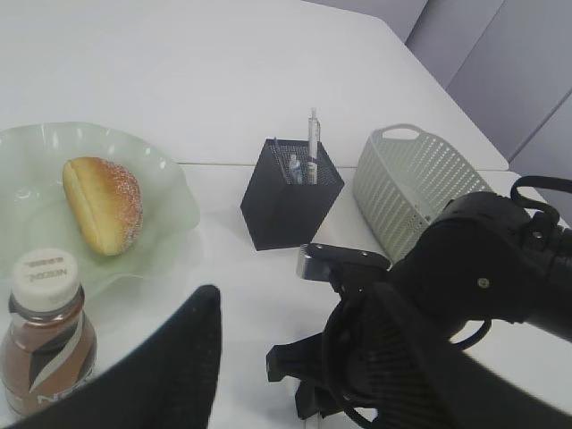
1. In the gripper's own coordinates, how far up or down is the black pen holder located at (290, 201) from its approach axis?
Move 9.2 cm down.
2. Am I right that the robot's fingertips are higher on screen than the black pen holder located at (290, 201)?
No.
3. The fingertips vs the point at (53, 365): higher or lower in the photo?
In the photo, the fingertips appear higher than the point at (53, 365).
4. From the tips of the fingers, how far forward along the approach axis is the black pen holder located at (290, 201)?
32.1 cm ahead.
